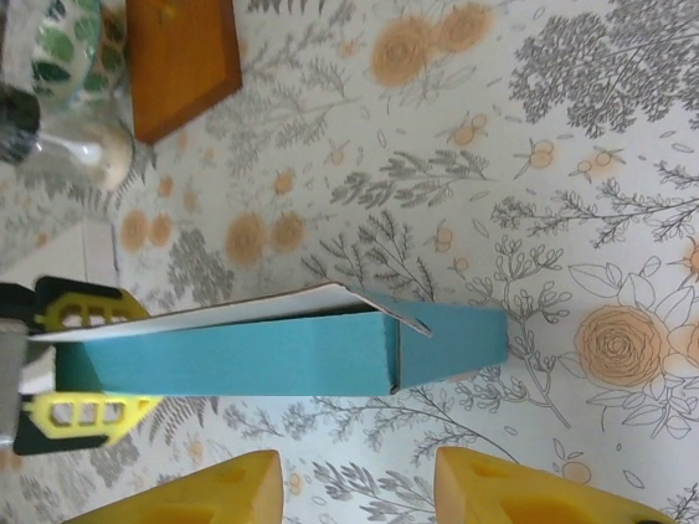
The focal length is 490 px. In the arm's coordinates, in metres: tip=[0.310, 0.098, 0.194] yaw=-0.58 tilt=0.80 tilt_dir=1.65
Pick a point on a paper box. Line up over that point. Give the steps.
Paper box: at (330, 339)
Spot straight below the gripper: (548, 403)
Gap right in the picture: about -0.039 m
Gap up in the picture: about 0.030 m
Picture right, in the arm's axes = (cos(yaw), sin(yaw)) = (cos(-0.58), sin(-0.58)) = (0.836, -0.548)
Picture up, in the arm's axes = (-sin(yaw), cos(yaw)) = (0.548, 0.836)
Move = gap right * picture right + gap up * picture up = -0.039 * (0.836, -0.548) + 0.030 * (0.548, 0.836) = (-0.016, 0.046) m
Goal = tip + move = (0.310, 0.098) + (-0.016, 0.046) = (0.294, 0.144) m
Length of the move = sqrt((-0.016)^2 + 0.046^2) = 0.049 m
Lined up to begin with (within 0.02 m)? 0.049 >= 0.02, so no
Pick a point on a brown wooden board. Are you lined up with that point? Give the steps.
Brown wooden board: at (184, 66)
Spot straight below the gripper: (548, 403)
Gap right in the picture: about -0.262 m
Gap up in the picture: about 0.274 m
Picture right, in the arm's axes = (cos(yaw), sin(yaw)) = (cos(-0.58), sin(-0.58)) = (0.836, -0.548)
Picture up, in the arm's axes = (-sin(yaw), cos(yaw)) = (0.548, 0.836)
Move = gap right * picture right + gap up * picture up = -0.262 * (0.836, -0.548) + 0.274 * (0.548, 0.836) = (-0.069, 0.373) m
Goal = tip + move = (0.310, 0.098) + (-0.069, 0.373) = (0.241, 0.471) m
Length of the move = sqrt((-0.069)^2 + 0.373^2) = 0.379 m
Lined up (within 0.02 m)? 0.379 >= 0.02, so no
